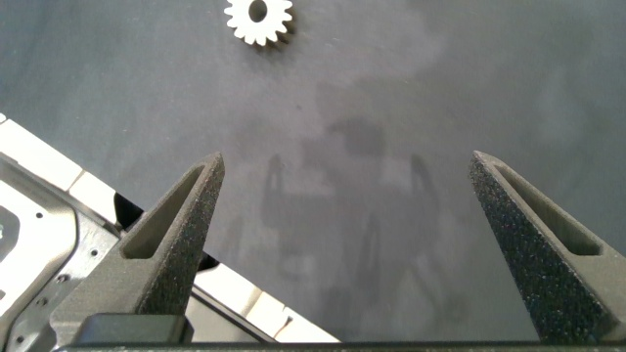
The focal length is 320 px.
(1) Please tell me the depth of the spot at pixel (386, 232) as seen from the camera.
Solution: Roughly 24.2 cm
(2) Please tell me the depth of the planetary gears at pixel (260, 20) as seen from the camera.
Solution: Roughly 21.3 cm
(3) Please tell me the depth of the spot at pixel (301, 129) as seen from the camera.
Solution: Roughly 23.6 cm
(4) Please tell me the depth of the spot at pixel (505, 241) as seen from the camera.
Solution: Roughly 10.0 cm
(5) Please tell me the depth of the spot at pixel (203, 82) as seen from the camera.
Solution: Roughly 23.7 cm
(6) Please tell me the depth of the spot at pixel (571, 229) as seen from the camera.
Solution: Roughly 8.5 cm
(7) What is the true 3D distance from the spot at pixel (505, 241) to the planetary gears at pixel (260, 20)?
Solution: Roughly 19.5 cm
